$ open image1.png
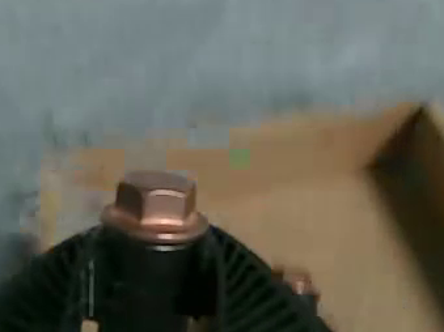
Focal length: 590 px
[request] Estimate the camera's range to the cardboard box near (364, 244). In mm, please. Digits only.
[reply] 246
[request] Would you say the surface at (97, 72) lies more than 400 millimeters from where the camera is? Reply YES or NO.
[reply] NO
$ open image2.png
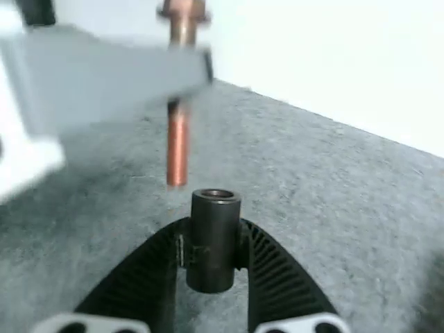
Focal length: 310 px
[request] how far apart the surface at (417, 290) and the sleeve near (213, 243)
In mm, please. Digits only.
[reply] 204
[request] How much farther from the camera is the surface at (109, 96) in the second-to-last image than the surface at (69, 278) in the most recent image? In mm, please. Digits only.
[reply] 94
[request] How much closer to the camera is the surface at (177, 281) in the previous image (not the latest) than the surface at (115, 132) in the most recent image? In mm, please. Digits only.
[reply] 240
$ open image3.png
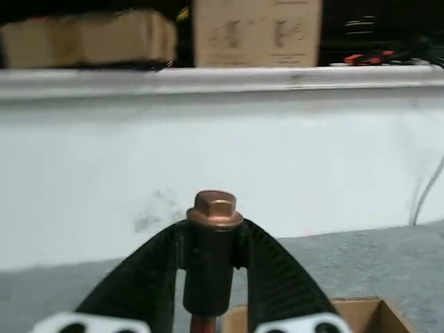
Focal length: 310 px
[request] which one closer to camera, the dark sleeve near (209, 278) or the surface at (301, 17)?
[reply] dark sleeve near (209, 278)
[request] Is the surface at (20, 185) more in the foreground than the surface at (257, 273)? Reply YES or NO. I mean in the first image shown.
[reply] NO
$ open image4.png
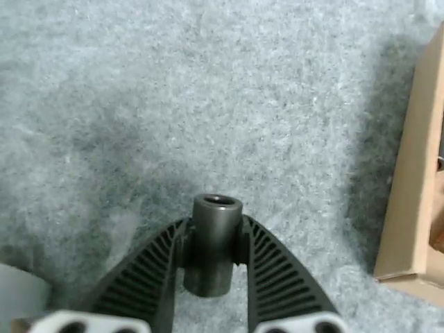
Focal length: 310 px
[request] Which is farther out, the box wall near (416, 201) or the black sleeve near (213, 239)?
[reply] box wall
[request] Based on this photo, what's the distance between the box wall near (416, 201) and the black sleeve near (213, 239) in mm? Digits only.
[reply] 91
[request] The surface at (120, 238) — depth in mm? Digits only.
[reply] 169
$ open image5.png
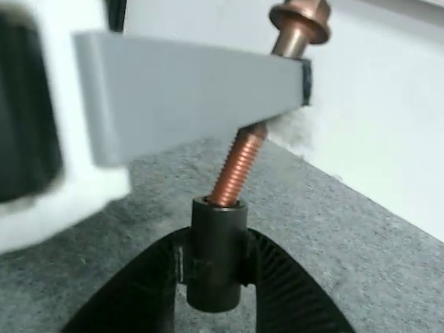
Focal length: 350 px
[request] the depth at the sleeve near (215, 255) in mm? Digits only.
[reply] 117
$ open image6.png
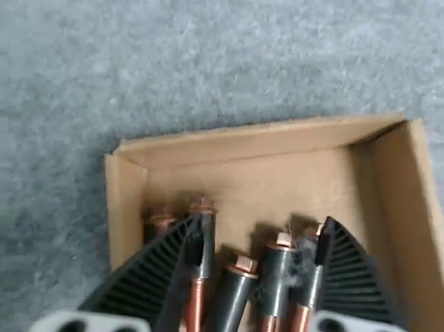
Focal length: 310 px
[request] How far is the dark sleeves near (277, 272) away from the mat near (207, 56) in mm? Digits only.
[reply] 138
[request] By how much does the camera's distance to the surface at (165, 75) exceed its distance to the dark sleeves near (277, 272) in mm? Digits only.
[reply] 35
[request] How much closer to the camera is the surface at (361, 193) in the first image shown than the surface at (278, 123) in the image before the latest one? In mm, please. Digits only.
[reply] 265
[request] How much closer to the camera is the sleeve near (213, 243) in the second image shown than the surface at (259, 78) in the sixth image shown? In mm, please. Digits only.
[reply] 83
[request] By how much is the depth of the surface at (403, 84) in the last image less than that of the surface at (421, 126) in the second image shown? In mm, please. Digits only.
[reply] 197
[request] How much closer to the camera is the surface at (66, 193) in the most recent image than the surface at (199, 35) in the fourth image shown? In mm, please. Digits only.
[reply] 43
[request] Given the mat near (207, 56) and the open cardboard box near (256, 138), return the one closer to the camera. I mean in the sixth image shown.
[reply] open cardboard box
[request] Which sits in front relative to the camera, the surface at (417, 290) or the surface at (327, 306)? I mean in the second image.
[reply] surface at (327, 306)
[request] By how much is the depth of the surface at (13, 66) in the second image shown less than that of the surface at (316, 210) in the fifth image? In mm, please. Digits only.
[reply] 338
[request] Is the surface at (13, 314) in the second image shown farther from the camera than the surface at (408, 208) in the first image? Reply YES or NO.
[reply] NO
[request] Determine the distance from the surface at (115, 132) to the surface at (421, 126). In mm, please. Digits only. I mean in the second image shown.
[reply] 374
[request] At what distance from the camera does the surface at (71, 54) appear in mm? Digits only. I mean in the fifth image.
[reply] 65
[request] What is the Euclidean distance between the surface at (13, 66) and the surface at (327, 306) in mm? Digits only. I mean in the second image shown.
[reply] 91
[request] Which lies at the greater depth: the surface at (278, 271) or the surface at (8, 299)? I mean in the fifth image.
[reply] surface at (8, 299)
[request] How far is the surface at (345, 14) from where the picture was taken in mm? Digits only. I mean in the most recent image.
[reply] 208
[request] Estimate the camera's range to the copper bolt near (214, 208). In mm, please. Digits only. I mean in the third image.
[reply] 112
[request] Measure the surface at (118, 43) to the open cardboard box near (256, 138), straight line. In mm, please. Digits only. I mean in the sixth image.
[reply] 114
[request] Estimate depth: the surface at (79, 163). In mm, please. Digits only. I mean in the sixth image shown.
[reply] 188
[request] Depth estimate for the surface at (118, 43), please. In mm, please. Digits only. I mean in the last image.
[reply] 201
